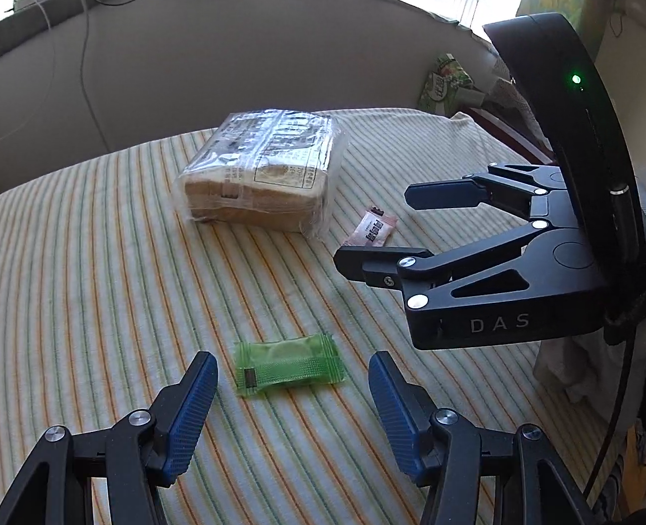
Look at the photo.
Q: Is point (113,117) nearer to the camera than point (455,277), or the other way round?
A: Point (455,277) is nearer.
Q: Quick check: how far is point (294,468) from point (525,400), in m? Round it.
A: 0.13 m
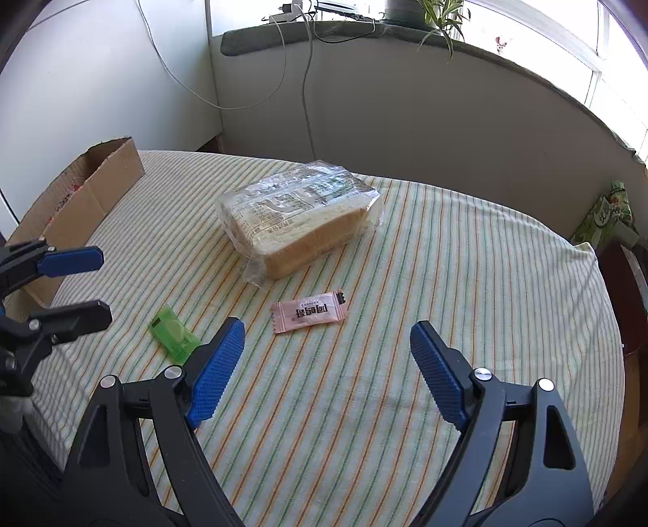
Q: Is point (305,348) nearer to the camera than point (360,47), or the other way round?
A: Point (305,348) is nearer.
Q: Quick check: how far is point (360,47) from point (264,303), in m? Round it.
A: 0.53 m
